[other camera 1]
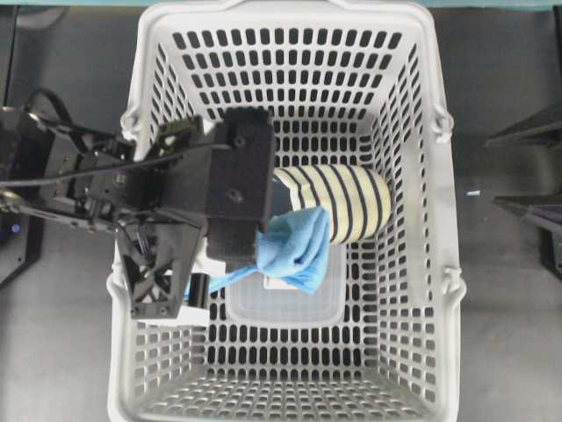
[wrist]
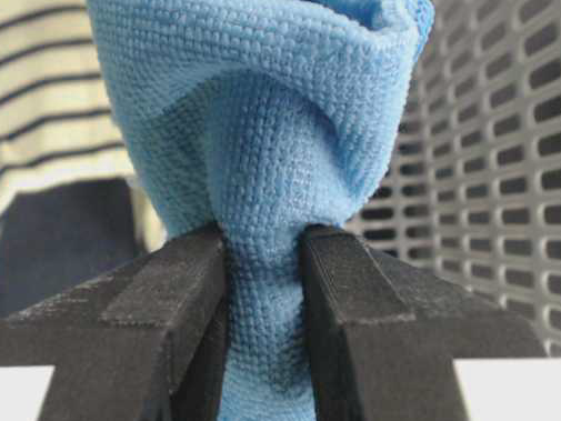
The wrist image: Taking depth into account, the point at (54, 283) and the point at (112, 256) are 1.3 inches apart.
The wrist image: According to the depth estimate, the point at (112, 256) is 14.4 inches from the camera.
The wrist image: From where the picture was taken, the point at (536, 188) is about 13.1 inches away.
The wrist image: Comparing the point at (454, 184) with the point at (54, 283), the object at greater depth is the point at (454, 184).
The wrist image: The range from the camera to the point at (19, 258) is 14.1 inches.
